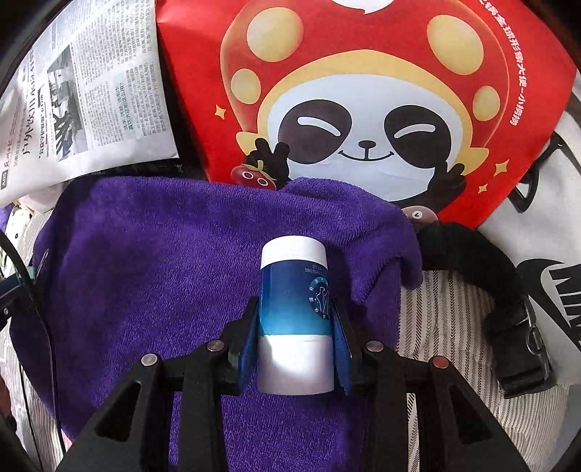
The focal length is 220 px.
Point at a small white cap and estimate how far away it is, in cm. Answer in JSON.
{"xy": [287, 248], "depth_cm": 10.9}
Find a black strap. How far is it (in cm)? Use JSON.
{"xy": [450, 246], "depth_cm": 12.8}
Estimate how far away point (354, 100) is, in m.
0.09
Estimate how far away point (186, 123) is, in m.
0.11
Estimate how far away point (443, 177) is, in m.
0.11
